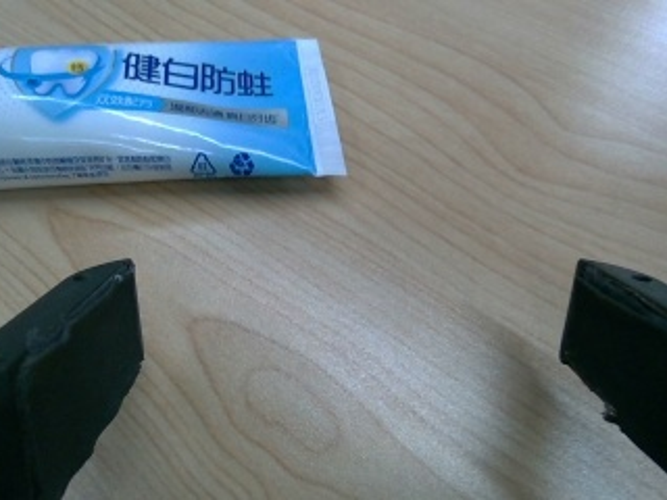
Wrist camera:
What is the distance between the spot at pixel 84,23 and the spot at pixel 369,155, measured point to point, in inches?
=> ~5.0 inches.
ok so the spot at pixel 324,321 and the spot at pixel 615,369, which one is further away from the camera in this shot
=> The spot at pixel 324,321.
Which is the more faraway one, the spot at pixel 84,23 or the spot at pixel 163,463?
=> The spot at pixel 84,23.
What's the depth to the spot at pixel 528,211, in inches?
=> ~5.2 inches.
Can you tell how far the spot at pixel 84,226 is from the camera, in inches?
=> ~5.0 inches.
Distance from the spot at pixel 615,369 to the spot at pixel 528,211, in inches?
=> ~2.5 inches.
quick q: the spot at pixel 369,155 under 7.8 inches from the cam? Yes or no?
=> Yes.
